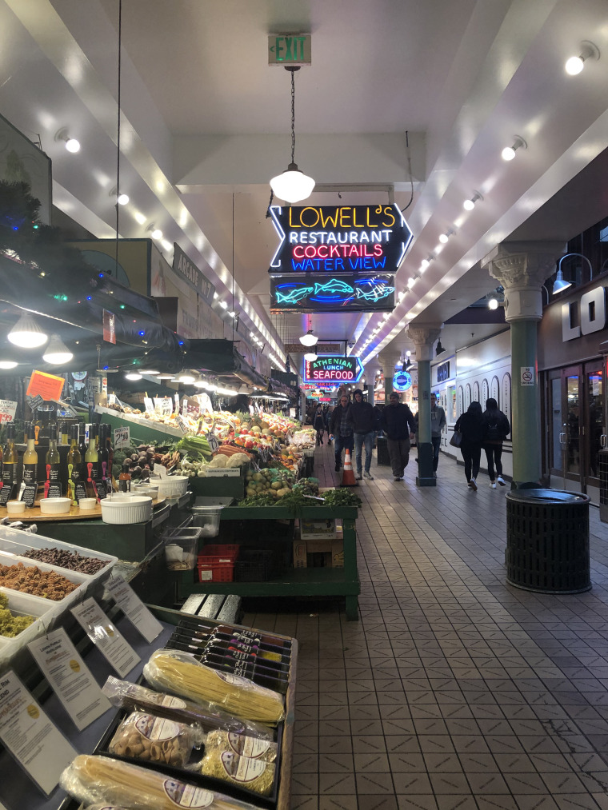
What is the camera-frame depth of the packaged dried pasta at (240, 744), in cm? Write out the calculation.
Edges: (205, 741), (277, 750)
Actual size across the line of sight ≈ 22.0 cm
Size in the image = √((277 - 205)² + (750 - 741)²) = 73 px
Focal length ≈ 580 px
Depth = focal length × actual size / size in the image = 580 × 22.0 / 73 = 174.8 cm
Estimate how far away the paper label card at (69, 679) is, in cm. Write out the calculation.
Edges: (42, 636), (96, 719)
Actual size across the line of sight ≈ 31.3 cm
Size in the image = √((96 - 42)² + (719 - 636)²) = 99 px
Depth = focal length × actual size / size in the image = 580 × 31.3 / 99 = 183.4 cm
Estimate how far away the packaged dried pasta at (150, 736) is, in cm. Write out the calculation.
Edges: (117, 728), (198, 748)
Actual size across the line of sight ≈ 24.3 cm
Size in the image = √((198 - 117)² + (748 - 728)²) = 83 px
Depth = focal length × actual size / size in the image = 580 × 24.3 / 83 = 169.8 cm
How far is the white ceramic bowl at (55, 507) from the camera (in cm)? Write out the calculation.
Edges: (40, 506), (71, 505)
Actual size across the line of sight ≈ 17.3 cm
Size in the image = √((71 - 40)² + (506 - 505)²) = 31 px
Depth = focal length × actual size / size in the image = 580 × 17.3 / 31 = 323.7 cm
